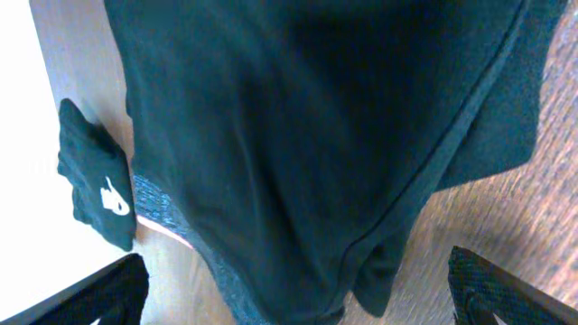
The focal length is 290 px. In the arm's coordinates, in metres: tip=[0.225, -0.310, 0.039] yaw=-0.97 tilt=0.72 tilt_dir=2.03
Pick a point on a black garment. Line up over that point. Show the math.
Black garment: pixel (298, 117)
Where the gripper would land: (329, 236)
Gap right in the picture ≈ -0.019 m
Gap up in the picture ≈ 0.043 m
Picture right, in the arm's axes = (cos(yaw), sin(yaw)) = (cos(-0.97), sin(-0.97)) = (0.565, -0.825)
Picture up, in the arm's axes = (-sin(yaw), cos(yaw)) = (0.825, 0.565)
Move = gap right * picture right + gap up * picture up = -0.019 * (0.565, -0.825) + 0.043 * (0.825, 0.565) = (0.025, 0.040) m
New position = tip + move = (0.225, -0.310) + (0.025, 0.040) = (0.250, -0.270) m
Length of the move = sqrt(0.025^2 + 0.040^2) = 0.047 m
Lined up before the move (within 0.02 m)? 0.047 >= 0.02, so no
